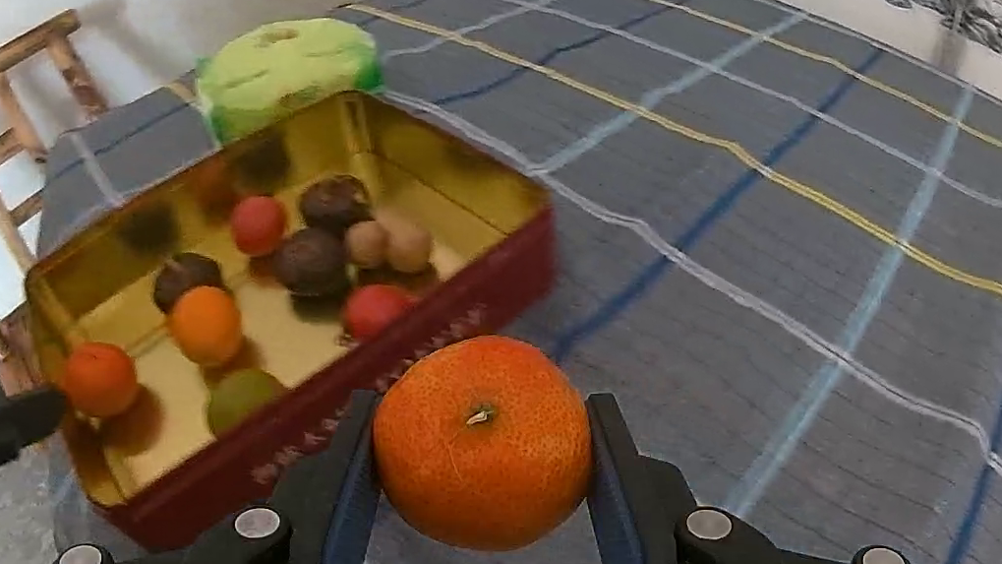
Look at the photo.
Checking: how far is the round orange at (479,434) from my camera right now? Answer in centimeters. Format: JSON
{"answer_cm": 9.5}
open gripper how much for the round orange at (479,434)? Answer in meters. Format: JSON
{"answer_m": 0.037}
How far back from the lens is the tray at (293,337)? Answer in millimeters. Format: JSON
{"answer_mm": 289}
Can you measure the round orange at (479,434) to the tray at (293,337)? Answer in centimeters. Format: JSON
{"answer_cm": 21.5}
